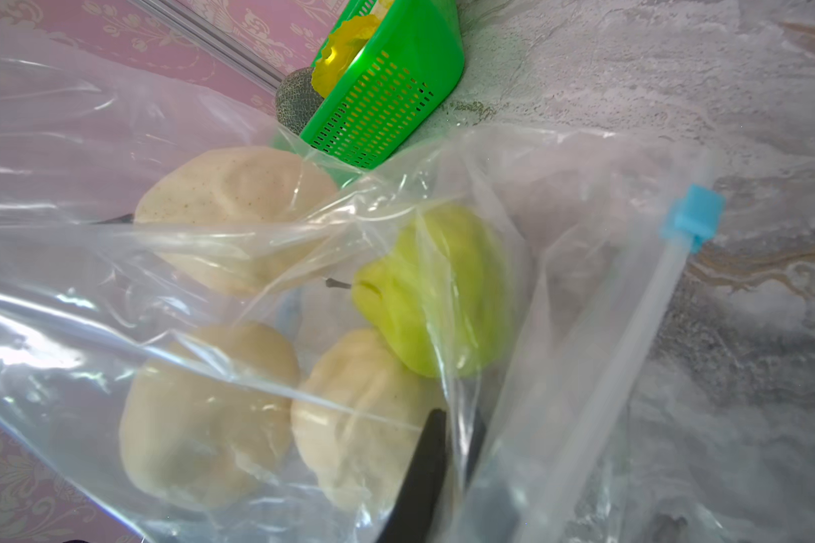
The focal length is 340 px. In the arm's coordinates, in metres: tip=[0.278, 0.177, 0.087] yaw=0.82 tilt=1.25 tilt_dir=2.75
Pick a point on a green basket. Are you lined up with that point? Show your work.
Green basket: pixel (404, 72)
Going straight down, the gripper lands at: (592, 454)
Gap right in the image ≈ -0.079 m
Gap up in the image ≈ 0.290 m
Image right, in the arm's axes = (cos(yaw), sin(yaw)) = (cos(0.82), sin(0.82)) = (0.682, 0.731)
Image up, in the arm's axes = (-sin(yaw), cos(yaw)) = (-0.731, 0.682)
Move = gap right * image right + gap up * image up = -0.079 * (0.682, 0.731) + 0.290 * (-0.731, 0.682) = (-0.266, 0.140) m
Target = tip + move = (0.278, 0.177) + (-0.266, 0.140) = (0.012, 0.317) m
Length of the move = sqrt((-0.266)^2 + 0.140^2) = 0.301 m
Lined up (within 0.02 m)? 0.301 >= 0.02, so no
